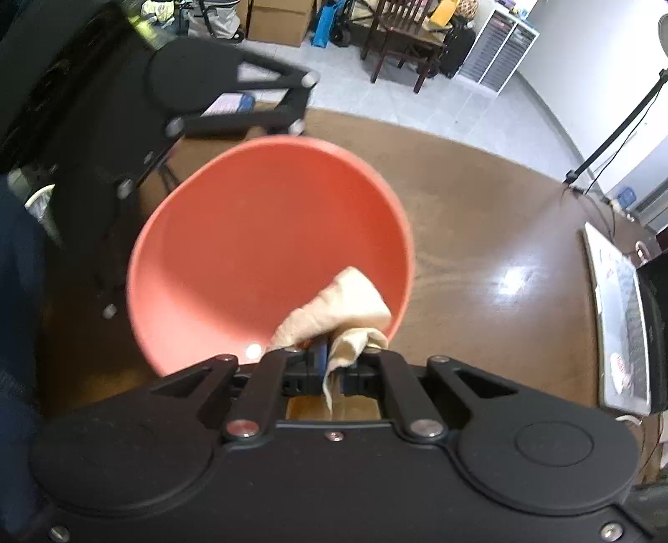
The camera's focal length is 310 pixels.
Point to a wooden table.
Answer: (479, 233)
How far from the camera would you say the point at (549, 282) is? (Unit: meters)
Answer: 0.407
The point at (516, 247) is how far from the camera? (Unit: meters)
Answer: 0.418
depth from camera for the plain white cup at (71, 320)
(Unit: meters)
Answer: Not in frame.
